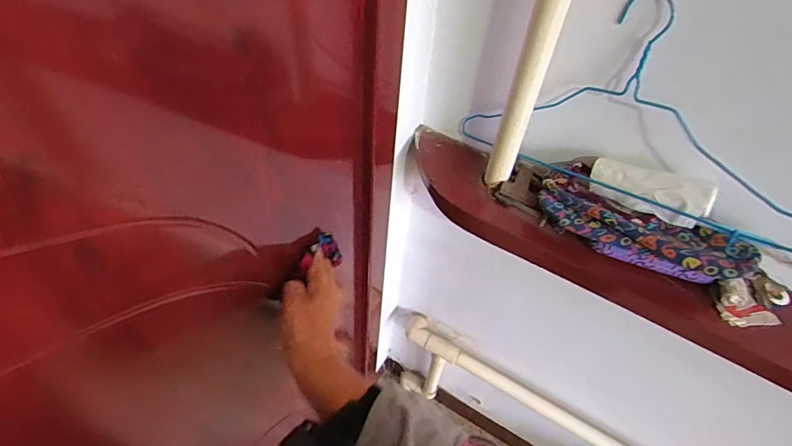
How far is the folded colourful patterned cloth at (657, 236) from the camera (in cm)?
54.8
